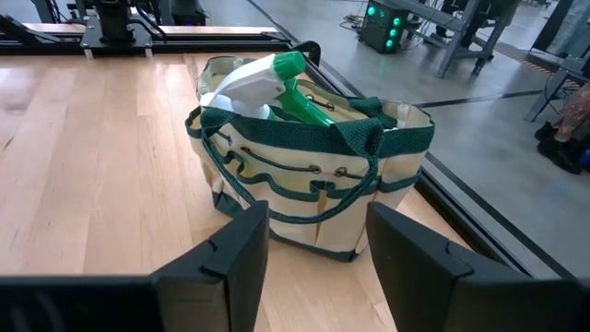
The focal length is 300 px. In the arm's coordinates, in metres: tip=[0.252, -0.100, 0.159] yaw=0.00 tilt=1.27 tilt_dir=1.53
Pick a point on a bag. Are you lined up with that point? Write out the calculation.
Bag: at (320, 170)
Spot straight below the gripper: below the image
Gap right in the image: about 0.014 m
Gap up in the image: about 0.099 m
Image right, in the arm's axes = (cos(yaw), sin(yaw)) = (cos(0.00), sin(0.00)) = (1.000, 0.000)
Image up, in the arm's axes = (-sin(yaw), cos(yaw)) = (0.000, 1.000)
Move = gap right * image right + gap up * image up = 0.014 * (1.000, 0.000) + 0.099 * (0.000, 1.000) = (0.014, 0.099) m
Target = tip + move = (0.252, -0.100) + (0.014, 0.099) = (0.266, -0.001) m
Distance to move = sqrt(0.014^2 + 0.099^2) = 0.100 m
Lined up (within 0.02 m)? 0.100 >= 0.02, so no
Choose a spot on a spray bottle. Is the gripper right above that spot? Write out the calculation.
Spray bottle: at (261, 82)
Spot straight below the gripper: below the image
Gap right in the image: about -0.034 m
Gap up in the image: about 0.129 m
Image right, in the arm's axes = (cos(yaw), sin(yaw)) = (cos(0.00), sin(0.00)) = (1.000, 0.000)
Image up, in the arm's axes = (-sin(yaw), cos(yaw)) = (0.000, 1.000)
Move = gap right * image right + gap up * image up = -0.034 * (1.000, 0.000) + 0.129 * (0.000, 1.000) = (-0.034, 0.129) m
Target = tip + move = (0.252, -0.100) + (-0.034, 0.129) = (0.218, 0.029) m
Distance to move = sqrt((-0.034)^2 + 0.129^2) = 0.133 m
Lined up (within 0.02 m)? 0.133 >= 0.02, so no
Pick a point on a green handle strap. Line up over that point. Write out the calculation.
Green handle strap: at (361, 132)
Spot straight below the gripper: below the image
Gap right in the image: about 0.037 m
Gap up in the image: about 0.098 m
Image right, in the arm's axes = (cos(yaw), sin(yaw)) = (cos(0.00), sin(0.00)) = (1.000, 0.000)
Image up, in the arm's axes = (-sin(yaw), cos(yaw)) = (0.000, 1.000)
Move = gap right * image right + gap up * image up = 0.037 * (1.000, 0.000) + 0.098 * (0.000, 1.000) = (0.037, 0.098) m
Target = tip + move = (0.252, -0.100) + (0.037, 0.098) = (0.289, -0.002) m
Distance to move = sqrt(0.037^2 + 0.098^2) = 0.105 m
Lined up to begin with (within 0.02 m)? 0.105 >= 0.02, so no
